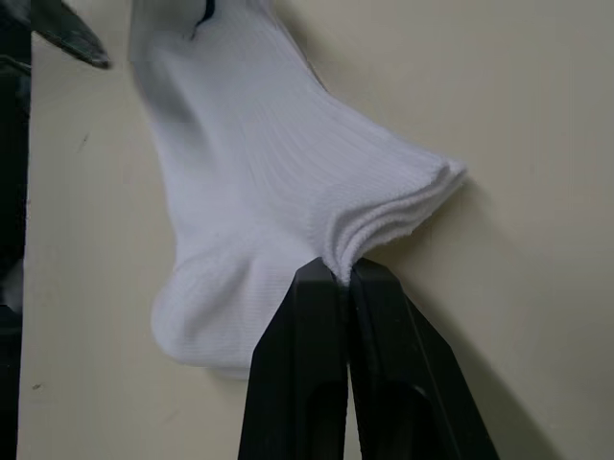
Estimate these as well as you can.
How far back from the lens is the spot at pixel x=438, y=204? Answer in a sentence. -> That's 10.7 cm.
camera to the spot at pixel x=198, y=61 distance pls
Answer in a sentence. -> The spot at pixel x=198, y=61 sits about 18.4 cm away.
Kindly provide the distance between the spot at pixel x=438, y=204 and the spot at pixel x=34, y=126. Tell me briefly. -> roughly 25.3 cm
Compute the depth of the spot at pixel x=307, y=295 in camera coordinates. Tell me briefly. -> Around 7.2 cm.
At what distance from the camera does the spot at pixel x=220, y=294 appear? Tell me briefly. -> About 11.0 cm from the camera.
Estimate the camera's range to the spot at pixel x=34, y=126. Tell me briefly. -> Roughly 23.6 cm.
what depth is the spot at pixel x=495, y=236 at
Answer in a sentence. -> The camera is 10.4 cm from the spot at pixel x=495, y=236.
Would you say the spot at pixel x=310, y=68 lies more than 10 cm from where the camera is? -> Yes.
